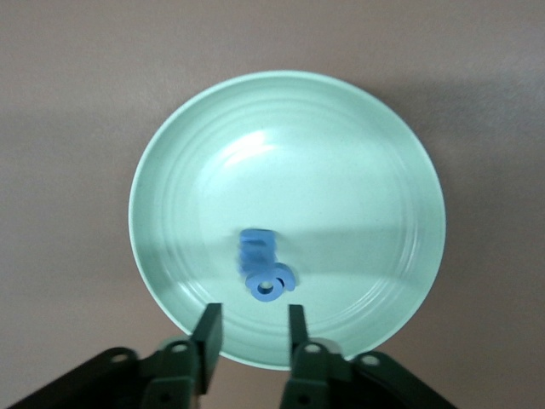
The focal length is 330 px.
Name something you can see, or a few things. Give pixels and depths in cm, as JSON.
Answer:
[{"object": "green plate", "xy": [358, 154], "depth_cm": 20.8}]

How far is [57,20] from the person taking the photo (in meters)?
0.21

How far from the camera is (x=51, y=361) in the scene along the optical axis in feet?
0.96

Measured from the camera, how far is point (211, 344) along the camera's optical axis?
13.7 cm

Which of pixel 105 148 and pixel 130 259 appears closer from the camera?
pixel 105 148

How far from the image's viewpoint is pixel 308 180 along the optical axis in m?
0.22

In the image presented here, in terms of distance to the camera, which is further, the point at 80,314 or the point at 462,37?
the point at 80,314

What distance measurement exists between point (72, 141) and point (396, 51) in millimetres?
225

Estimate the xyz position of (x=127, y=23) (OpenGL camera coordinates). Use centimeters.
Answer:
(-9.4, 11.7, -20.7)

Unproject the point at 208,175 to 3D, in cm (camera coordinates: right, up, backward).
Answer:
(-4.5, 2.2, -22.4)

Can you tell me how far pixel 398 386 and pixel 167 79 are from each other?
21.0 cm

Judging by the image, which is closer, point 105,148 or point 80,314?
point 105,148

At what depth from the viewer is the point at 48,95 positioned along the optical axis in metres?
0.23

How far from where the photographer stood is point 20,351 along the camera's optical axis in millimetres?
291

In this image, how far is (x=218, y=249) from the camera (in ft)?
0.78

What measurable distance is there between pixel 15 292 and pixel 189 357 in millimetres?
249

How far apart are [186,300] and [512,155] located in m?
0.24

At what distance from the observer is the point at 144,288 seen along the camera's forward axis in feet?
0.86
